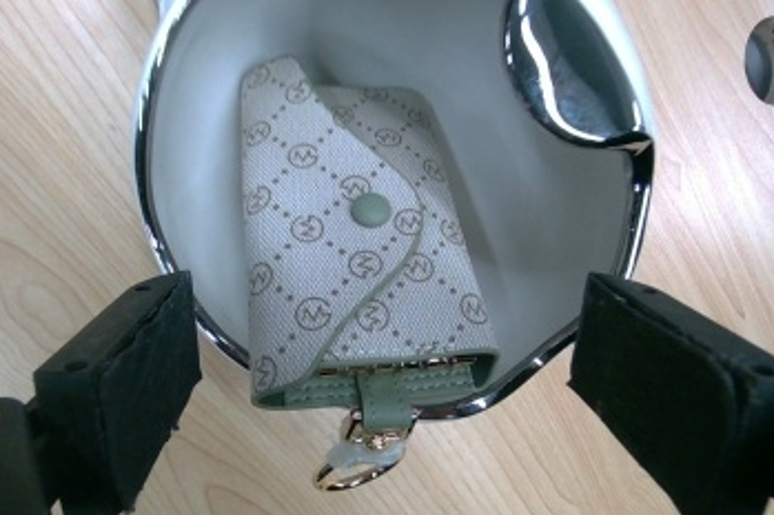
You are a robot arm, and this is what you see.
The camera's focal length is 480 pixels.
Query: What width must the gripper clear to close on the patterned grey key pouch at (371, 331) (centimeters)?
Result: 5.9 cm
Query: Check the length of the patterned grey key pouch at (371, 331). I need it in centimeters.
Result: 12.2 cm
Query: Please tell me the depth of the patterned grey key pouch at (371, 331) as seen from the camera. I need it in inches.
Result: 4.6 in
